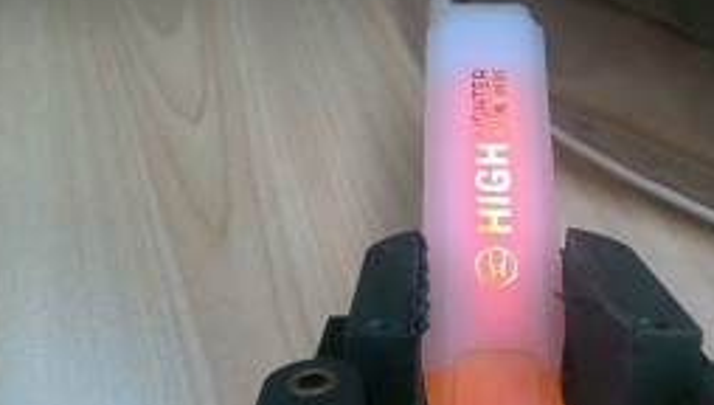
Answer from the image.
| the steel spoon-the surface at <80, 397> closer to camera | No steel spoon in this image. |
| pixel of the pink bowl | No pink bowl in view. |
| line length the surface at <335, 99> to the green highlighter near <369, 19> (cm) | No green highlighter visible. |
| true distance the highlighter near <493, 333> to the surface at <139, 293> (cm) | 10.8 |
